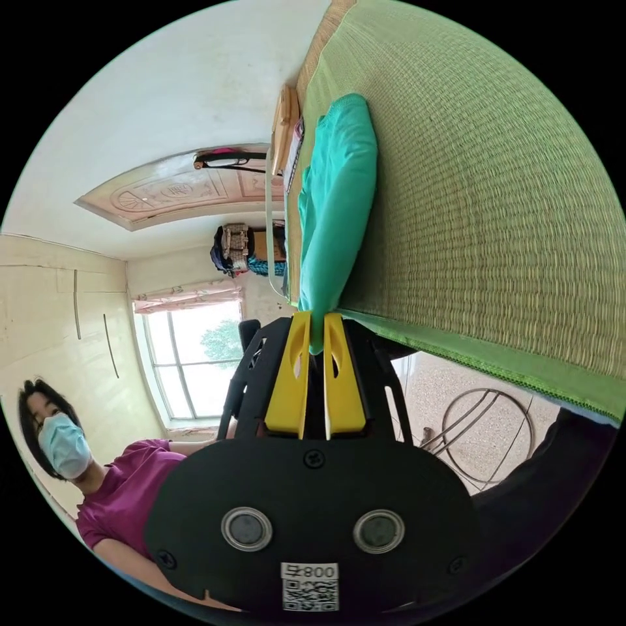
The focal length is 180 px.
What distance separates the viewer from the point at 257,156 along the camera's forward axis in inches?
38.78

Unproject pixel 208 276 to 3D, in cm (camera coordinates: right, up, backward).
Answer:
(-201.0, 75.6, -301.6)

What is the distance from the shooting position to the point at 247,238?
2.233 metres

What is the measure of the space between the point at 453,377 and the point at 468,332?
2.836ft

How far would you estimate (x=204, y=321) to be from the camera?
10.671 ft

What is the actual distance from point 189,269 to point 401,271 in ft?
12.407

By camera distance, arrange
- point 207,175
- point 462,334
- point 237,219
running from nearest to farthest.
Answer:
point 462,334
point 207,175
point 237,219

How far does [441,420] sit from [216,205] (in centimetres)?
296.3

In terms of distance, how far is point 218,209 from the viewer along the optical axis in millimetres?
1866

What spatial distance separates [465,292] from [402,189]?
14.9cm

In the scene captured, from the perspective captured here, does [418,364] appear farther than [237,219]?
No

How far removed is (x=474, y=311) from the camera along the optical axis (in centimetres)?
11.7

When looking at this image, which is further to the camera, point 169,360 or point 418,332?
point 169,360

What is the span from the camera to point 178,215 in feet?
5.687

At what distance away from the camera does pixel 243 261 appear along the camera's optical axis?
7.815ft

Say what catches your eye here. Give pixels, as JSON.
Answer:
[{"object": "green woven mat", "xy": [488, 195]}]

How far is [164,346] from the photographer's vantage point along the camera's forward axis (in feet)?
10.522

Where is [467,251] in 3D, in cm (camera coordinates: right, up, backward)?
(12.7, 5.6, -11.8)
